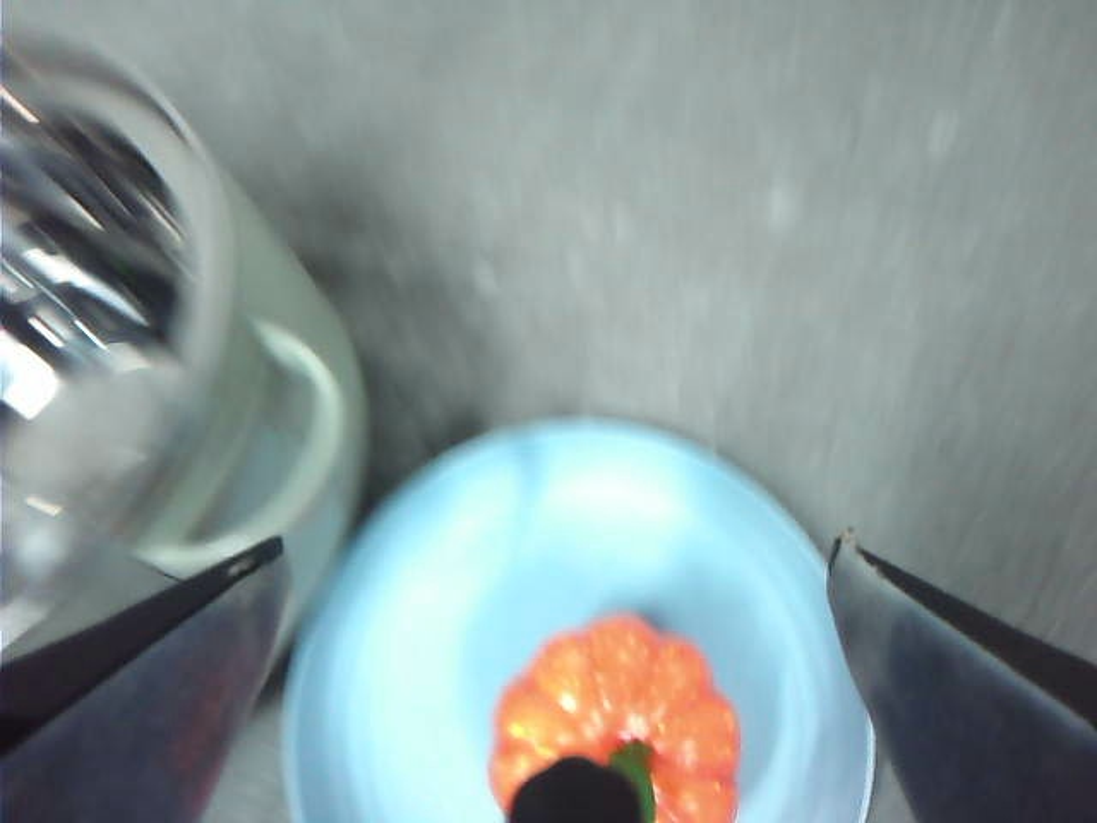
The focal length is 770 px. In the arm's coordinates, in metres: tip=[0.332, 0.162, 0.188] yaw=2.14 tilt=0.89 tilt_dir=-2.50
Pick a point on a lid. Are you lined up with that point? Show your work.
Lid: pixel (112, 304)
Spot straight below the gripper: (589, 682)
Error right in the image ≈ -0.200 m
Error up in the image ≈ 0.154 m
Image right, in the arm's axes = (cos(yaw), sin(yaw)) = (cos(2.14), sin(2.14)) = (-0.539, 0.842)
Image up, in the arm's axes = (-sin(yaw), cos(yaw)) = (-0.842, -0.539)
Move = error right × image right + error up × image up = -0.200 × (-0.539, 0.842) + 0.154 × (-0.842, -0.539) = (-0.022, -0.251) m
Goal = tip + move = (0.332, 0.162) + (-0.022, -0.251) = (0.310, -0.089) m
Length of the move = √((-0.022)² + (-0.251)²) = 0.252 m
Lined up (within 0.02 m)? 0.252 ≥ 0.02, so no
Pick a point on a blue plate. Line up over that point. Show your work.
Blue plate: pixel (545, 527)
Spot straight below the gripper: (589, 682)
Error right in the image ≈ -0.019 m
Error up in the image ≈ 0.069 m
Image right, in the arm's axes = (cos(yaw), sin(yaw)) = (cos(2.14), sin(2.14)) = (-0.539, 0.842)
Image up, in the arm's axes = (-sin(yaw), cos(yaw)) = (-0.842, -0.539)
Move = error right × image right + error up × image up = -0.019 × (-0.539, 0.842) + 0.069 × (-0.842, -0.539) = (-0.048, -0.053) m
Goal = tip + move = (0.332, 0.162) + (-0.048, -0.053) = (0.284, 0.109) m
Length of the move = √((-0.048)² + (-0.053)²) = 0.072 m
Already lined up (within 0.02 m)? 0.072 ≥ 0.02, so no
